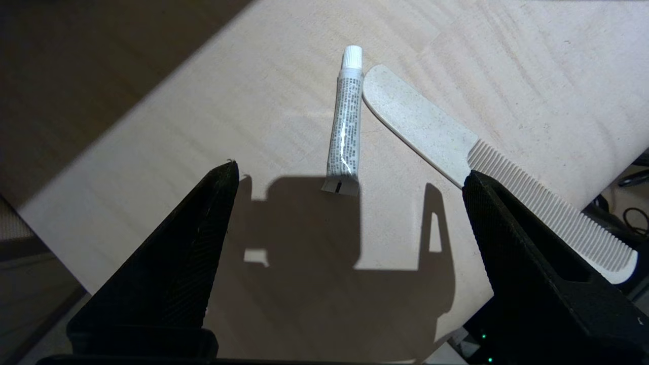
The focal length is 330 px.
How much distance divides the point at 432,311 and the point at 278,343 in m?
0.078

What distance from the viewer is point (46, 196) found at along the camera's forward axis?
0.157 meters

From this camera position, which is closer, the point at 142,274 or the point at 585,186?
the point at 142,274

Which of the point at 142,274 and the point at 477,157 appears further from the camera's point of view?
the point at 477,157

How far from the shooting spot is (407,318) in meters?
0.163

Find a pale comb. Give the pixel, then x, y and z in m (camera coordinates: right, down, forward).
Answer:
[487, 162], at (0.080, -0.012, 0.163)

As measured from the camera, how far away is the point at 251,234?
0.160 metres

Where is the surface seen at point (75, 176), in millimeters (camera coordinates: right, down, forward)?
(-122, -5, 158)

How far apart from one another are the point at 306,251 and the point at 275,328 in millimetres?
40

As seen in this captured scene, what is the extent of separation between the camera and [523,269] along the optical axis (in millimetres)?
80

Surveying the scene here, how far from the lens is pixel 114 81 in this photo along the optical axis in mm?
160

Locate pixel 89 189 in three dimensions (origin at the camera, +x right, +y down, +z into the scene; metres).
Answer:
(-0.115, 0.002, 0.158)

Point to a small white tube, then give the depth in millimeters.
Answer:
(344, 122), 153 millimeters

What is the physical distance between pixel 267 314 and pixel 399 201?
85 mm

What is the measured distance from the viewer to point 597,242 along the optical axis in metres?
0.163

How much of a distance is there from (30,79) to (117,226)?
8.5cm

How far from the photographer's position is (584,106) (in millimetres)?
169

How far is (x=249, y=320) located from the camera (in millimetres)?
158
